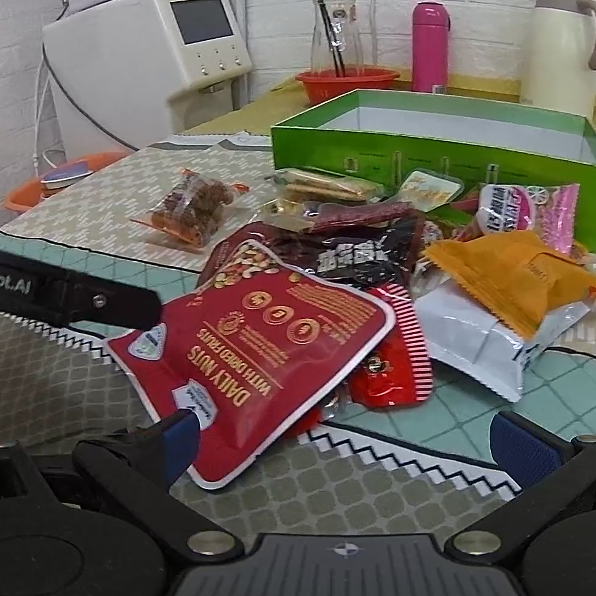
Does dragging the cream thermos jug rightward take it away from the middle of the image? yes
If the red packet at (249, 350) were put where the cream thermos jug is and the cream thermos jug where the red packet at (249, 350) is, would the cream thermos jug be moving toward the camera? yes
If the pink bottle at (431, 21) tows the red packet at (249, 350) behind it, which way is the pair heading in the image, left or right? right
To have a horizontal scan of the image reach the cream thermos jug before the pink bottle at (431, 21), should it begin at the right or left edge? right
